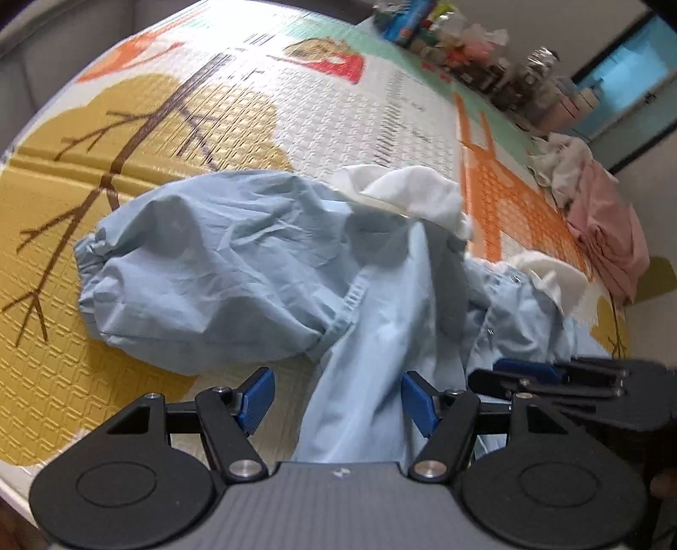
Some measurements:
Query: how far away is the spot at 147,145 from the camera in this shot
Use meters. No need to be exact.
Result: approximately 0.24 m
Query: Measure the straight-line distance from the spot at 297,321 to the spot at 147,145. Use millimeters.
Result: approximately 235 mm
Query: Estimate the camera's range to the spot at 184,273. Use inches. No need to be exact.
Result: approximately 6 in
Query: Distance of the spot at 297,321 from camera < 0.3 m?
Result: yes
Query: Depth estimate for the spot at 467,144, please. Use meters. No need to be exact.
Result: approximately 0.45 m
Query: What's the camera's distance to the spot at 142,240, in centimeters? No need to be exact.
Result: approximately 16 cm
